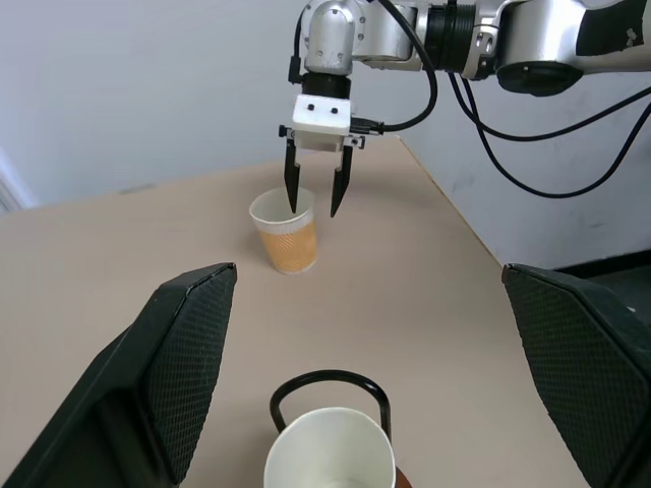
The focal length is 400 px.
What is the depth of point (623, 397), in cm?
6.2
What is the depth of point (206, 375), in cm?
8.1
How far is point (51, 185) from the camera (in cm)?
82.3
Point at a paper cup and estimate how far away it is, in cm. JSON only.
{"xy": [288, 233], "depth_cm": 41.9}
